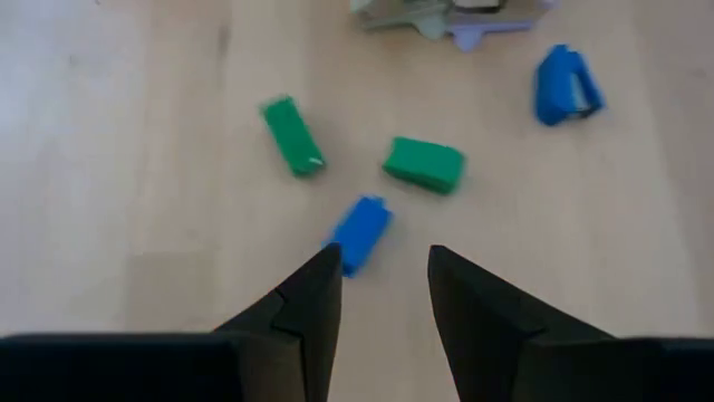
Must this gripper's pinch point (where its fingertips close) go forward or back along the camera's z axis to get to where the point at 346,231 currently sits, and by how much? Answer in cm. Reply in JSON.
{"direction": "forward", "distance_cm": 5.7}

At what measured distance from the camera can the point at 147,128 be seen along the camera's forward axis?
19.7 cm

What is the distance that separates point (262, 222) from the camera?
0.184 m

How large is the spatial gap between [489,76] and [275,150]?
0.126 meters

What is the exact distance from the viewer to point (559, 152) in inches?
7.50

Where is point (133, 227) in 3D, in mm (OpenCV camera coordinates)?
(-115, 13, 185)

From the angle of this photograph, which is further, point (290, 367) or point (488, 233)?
point (488, 233)

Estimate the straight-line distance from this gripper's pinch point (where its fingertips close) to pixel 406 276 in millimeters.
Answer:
72

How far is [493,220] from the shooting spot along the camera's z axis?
18.3cm

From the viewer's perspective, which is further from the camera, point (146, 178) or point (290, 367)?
point (146, 178)

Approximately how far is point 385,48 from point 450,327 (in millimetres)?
168

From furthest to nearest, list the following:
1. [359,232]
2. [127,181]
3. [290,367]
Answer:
[127,181] → [359,232] → [290,367]

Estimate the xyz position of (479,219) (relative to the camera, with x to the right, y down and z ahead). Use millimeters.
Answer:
(62, 9, 183)

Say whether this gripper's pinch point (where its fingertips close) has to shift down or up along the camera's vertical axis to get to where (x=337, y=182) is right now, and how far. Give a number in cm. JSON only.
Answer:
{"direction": "up", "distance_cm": 2.8}

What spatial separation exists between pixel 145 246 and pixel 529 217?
19.5 cm

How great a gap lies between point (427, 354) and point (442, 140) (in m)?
0.108

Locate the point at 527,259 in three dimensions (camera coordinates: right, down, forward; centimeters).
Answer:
(8.5, 2.9, 17.8)

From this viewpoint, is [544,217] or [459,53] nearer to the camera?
[544,217]

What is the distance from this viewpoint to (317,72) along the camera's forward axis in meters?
0.204

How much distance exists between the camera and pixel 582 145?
19.1 cm

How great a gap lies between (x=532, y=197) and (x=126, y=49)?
0.242 meters

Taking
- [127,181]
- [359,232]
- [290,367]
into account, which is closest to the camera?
[290,367]

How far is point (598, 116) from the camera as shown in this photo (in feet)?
0.639

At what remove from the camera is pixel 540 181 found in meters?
0.187

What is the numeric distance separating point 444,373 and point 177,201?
0.157 m

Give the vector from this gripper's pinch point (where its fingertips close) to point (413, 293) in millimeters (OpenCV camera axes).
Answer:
(17, 26, 66)

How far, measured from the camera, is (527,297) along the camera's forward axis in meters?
0.072
